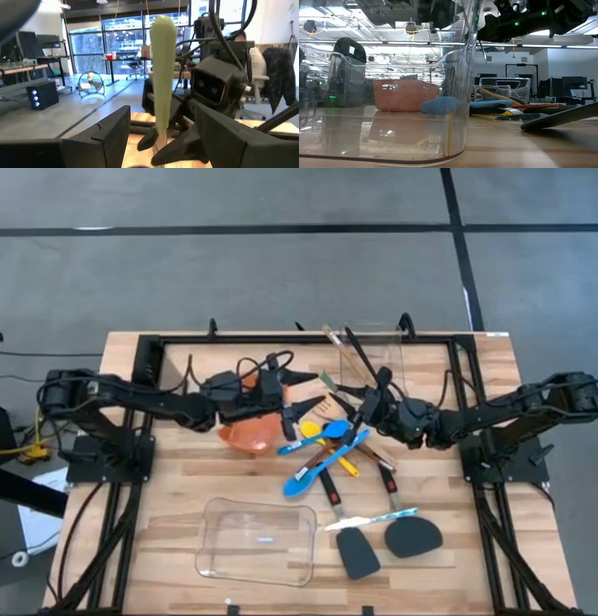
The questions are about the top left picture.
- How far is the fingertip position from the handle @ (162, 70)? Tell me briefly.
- The gap from the gripper tips to the handle @ (162, 70) is around 3.1 centimeters.
